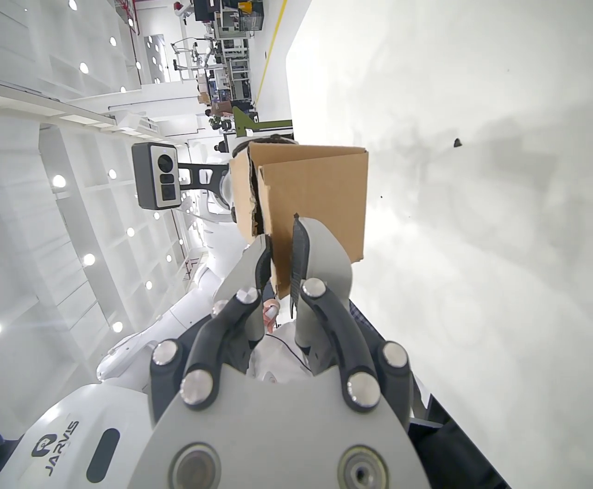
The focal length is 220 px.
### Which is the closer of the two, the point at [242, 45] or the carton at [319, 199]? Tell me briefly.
The carton at [319, 199] sits closer.

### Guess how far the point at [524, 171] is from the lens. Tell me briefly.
I'd say 0.14 metres.

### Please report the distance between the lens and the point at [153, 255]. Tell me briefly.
Roughly 5.43 metres from the viewpoint.

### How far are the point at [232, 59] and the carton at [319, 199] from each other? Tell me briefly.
4.75 metres or so.

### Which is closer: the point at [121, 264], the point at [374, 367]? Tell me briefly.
I'd say the point at [374, 367].

